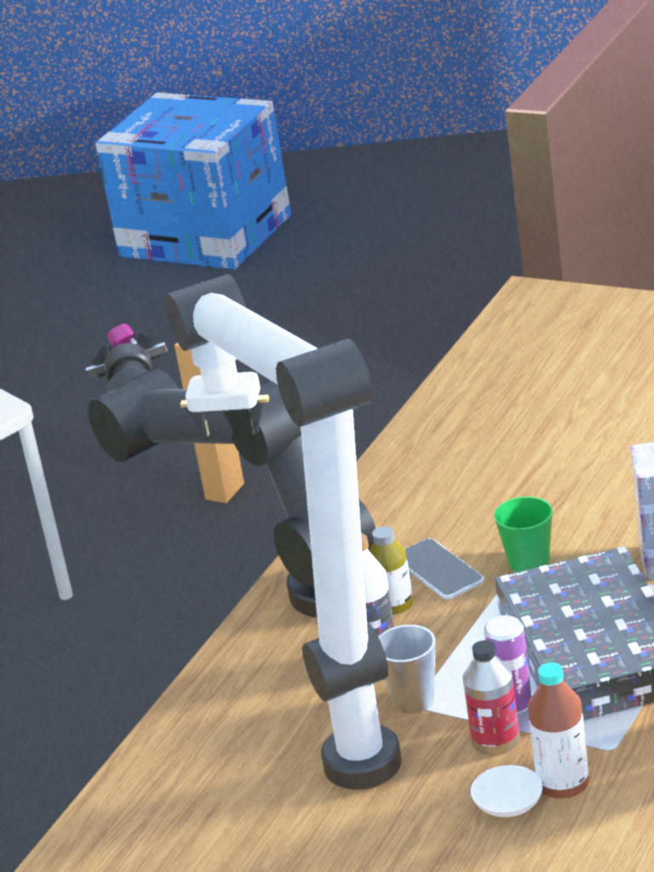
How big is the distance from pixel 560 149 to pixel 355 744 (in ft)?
6.96

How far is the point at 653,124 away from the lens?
5.38m

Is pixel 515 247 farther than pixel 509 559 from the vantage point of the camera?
Yes

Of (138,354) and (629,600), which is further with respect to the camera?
(138,354)

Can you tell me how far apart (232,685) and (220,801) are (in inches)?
9.90

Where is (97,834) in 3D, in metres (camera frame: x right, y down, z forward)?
(-0.304, 0.528, 3.106)

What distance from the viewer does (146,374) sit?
356.9 centimetres

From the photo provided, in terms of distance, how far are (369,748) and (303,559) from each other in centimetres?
39.8

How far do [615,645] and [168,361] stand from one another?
2.75 metres

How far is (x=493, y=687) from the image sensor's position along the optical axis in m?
3.07

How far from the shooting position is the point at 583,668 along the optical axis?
316.7 centimetres

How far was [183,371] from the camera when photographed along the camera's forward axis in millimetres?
5038

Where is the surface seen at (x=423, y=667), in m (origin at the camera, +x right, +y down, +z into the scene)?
(0.131, 0.313, 3.184)

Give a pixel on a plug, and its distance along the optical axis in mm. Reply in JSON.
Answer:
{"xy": [121, 335], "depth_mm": 3709}

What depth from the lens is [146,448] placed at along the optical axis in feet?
11.64

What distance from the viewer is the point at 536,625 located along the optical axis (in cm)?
326.3

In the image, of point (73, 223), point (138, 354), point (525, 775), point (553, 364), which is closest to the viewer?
point (525, 775)

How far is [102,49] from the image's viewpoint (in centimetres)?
662.6
